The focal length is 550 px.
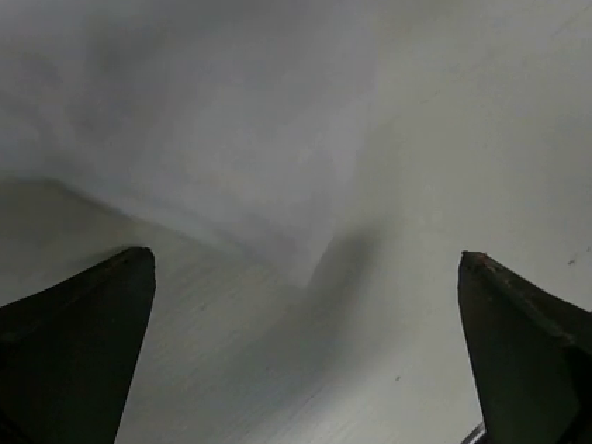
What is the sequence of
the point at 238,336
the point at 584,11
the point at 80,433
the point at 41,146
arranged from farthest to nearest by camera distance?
the point at 584,11
the point at 238,336
the point at 41,146
the point at 80,433

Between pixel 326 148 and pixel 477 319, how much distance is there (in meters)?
0.071

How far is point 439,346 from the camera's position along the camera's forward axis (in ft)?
0.760

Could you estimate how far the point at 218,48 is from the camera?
14.5 centimetres

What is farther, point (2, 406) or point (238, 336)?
point (238, 336)

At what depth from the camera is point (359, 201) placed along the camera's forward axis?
185mm

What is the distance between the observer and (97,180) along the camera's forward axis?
0.465 feet

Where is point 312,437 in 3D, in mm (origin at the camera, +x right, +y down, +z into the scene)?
(7, 82, 212)

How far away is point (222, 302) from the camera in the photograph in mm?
172

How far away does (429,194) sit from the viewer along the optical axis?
7.88 inches

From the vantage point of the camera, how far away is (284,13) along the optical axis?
15.0 centimetres

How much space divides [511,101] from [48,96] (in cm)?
16.0

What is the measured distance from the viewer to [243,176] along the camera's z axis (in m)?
0.161

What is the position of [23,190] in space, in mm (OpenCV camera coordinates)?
(-65, -8, 134)

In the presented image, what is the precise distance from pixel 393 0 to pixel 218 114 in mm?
66

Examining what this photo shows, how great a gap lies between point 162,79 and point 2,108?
0.122 feet

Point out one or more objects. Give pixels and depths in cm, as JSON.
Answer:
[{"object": "white shirt", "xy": [137, 69], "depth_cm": 13.7}]

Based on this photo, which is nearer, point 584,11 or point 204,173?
point 204,173
